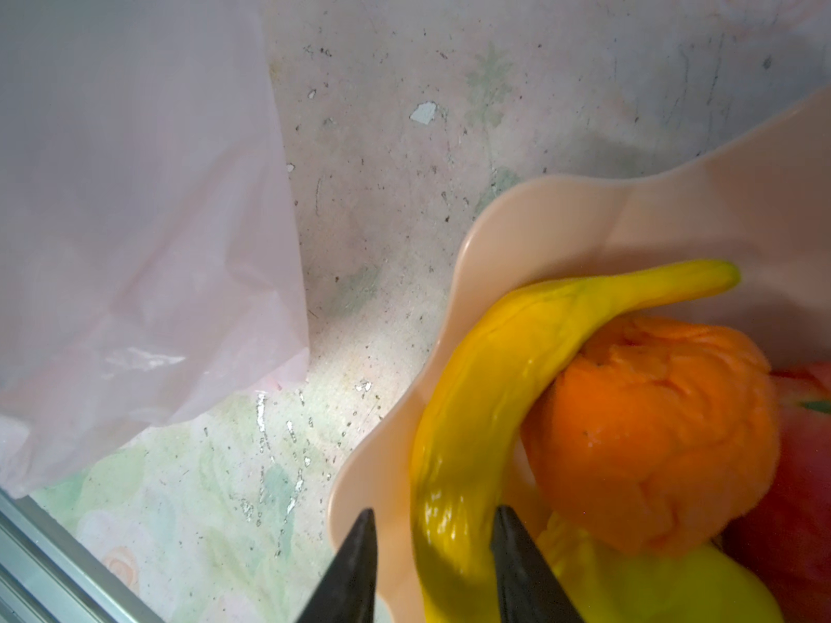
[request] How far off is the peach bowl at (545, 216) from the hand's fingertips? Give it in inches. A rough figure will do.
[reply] Approximately 3in.
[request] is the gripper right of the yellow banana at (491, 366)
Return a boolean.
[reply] False
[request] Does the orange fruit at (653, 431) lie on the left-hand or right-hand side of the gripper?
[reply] Right.
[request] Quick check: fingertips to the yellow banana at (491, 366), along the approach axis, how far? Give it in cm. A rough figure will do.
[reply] Approximately 2cm.
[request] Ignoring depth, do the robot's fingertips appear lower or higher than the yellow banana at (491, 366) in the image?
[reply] Lower.
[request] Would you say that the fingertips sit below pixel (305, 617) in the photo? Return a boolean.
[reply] False.
